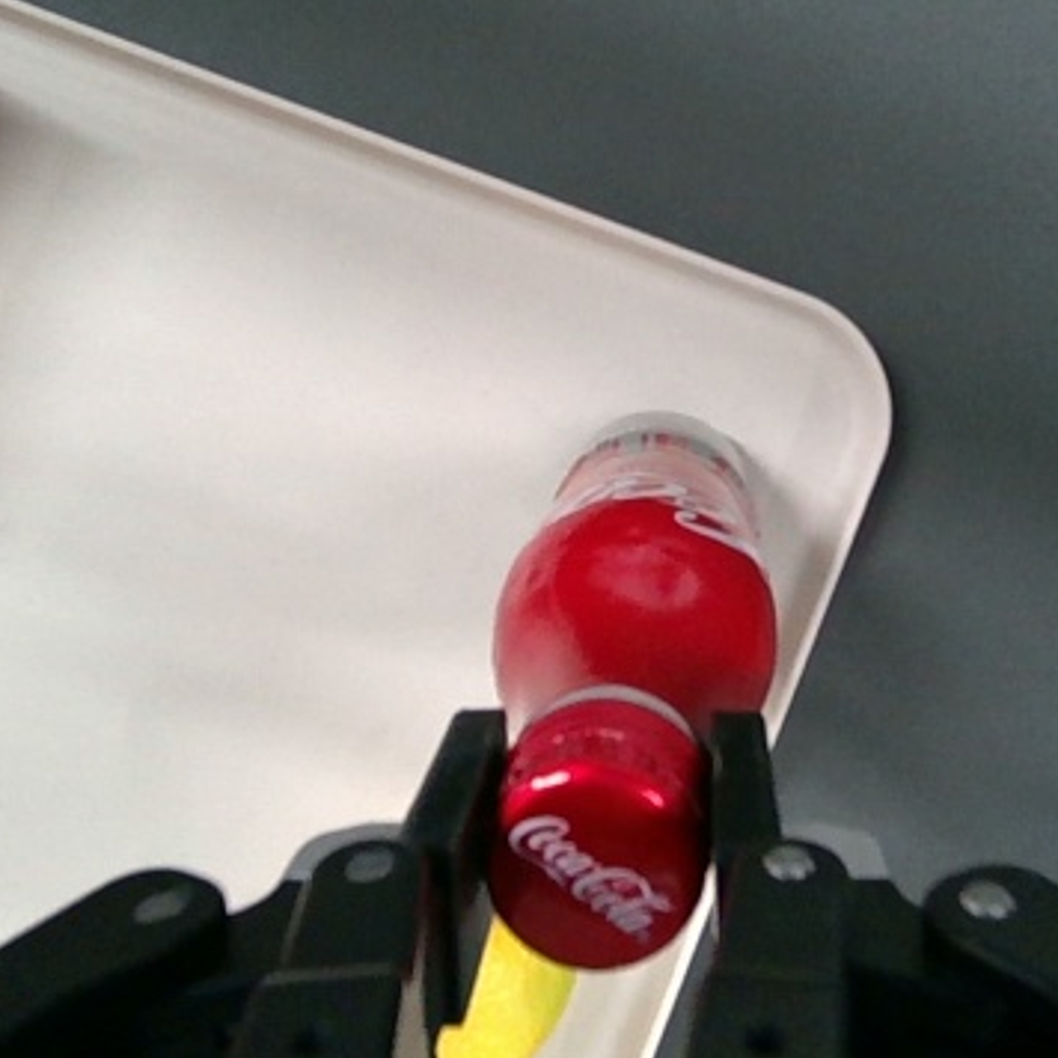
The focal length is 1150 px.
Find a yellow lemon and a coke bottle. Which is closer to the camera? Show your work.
Yellow lemon: at (521, 991), depth ≈ 27.8 cm
Coke bottle: at (634, 631), depth ≈ 17.2 cm
Compare the depths: 17.2 < 27.8
Closer to the camera: coke bottle
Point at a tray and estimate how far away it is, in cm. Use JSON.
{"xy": [197, 396], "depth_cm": 33.1}
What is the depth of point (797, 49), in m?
0.326
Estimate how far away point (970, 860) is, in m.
0.311
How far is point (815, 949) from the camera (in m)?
0.093
